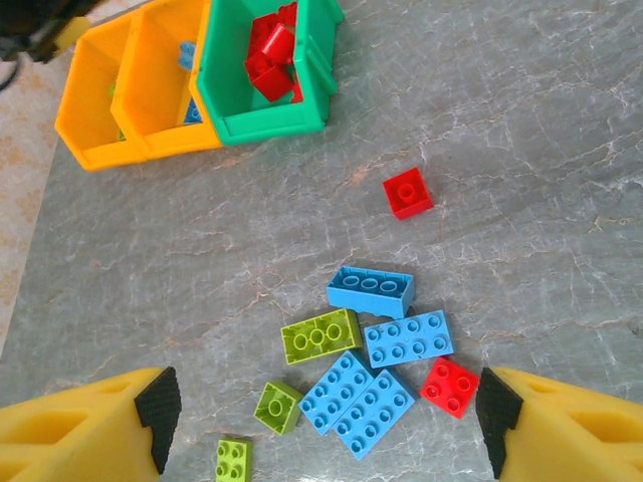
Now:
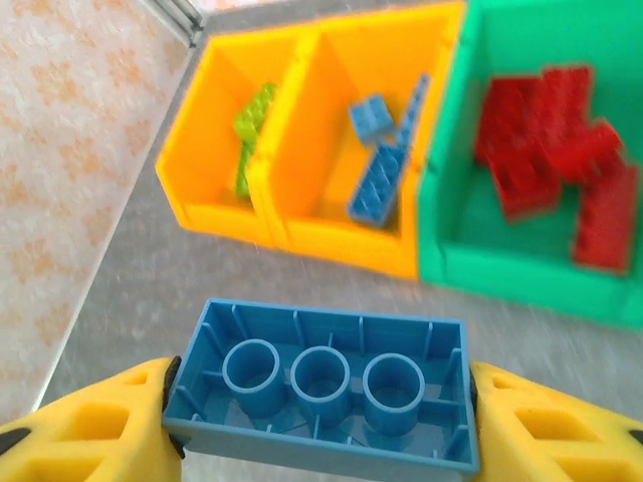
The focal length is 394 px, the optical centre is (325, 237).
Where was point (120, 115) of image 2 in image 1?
[31, 116]
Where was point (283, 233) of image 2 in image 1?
[145, 145]
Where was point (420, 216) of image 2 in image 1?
[202, 99]
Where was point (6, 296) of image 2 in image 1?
out of view
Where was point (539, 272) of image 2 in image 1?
[267, 112]
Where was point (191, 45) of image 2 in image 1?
hidden
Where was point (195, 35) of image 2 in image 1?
hidden
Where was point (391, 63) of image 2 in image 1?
[196, 25]
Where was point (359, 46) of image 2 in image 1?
[171, 17]
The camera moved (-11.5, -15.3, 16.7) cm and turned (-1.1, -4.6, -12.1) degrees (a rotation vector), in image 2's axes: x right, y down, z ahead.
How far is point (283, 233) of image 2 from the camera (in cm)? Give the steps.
In image 1: (145, 145)
Lens distortion: small
Corrected for the turn = (145, 145) rotated by (1.1, 4.6, 12.1) degrees = (204, 108)
Disparity in y = 108 - 233 = -125 px
Pixels from centre = 108 - 237 = -129 px
Depth = (focal length × move down - pixels from centre × move ahead) / disparity = (394 × (-15.3) - (-129) × 16.7) / (-125) = (-6028.2 - (-2154.3)) / (-125) = -3873.9 / (-125) = 31.0 cm
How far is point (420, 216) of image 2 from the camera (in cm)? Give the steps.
In image 1: (202, 99)
Lens distortion: small
Corrected for the turn = (202, 99) rotated by (1.1, 4.6, 12.1) degrees = (267, 74)
Disparity in x = 267 - 420 = -153 px
Pixels from centre = 267 - 325 = -58 px
Depth = (focal length × move right - pixels from centre × move ahead) / disparity = (394 × (-11.5) - (-58) × 16.7) / (-153) = (-4531 - (-968.6)) / (-153) = -3562.4 / (-153) = 23.3 cm
